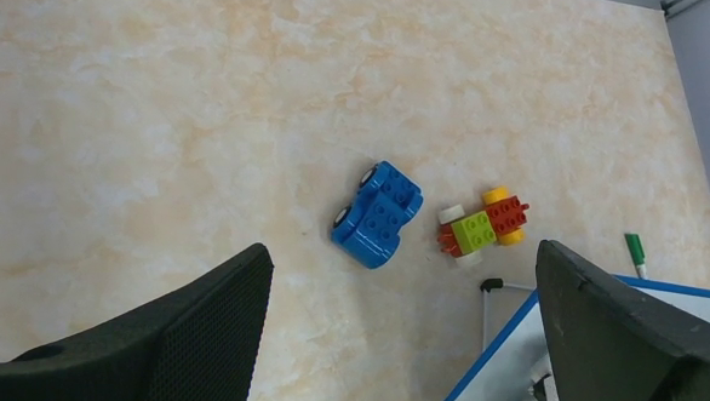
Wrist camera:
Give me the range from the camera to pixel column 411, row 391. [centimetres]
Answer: 48.9
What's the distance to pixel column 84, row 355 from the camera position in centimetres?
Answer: 7.3
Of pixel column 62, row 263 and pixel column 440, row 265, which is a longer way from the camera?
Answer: pixel column 440, row 265
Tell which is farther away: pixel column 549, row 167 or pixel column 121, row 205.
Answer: pixel column 549, row 167
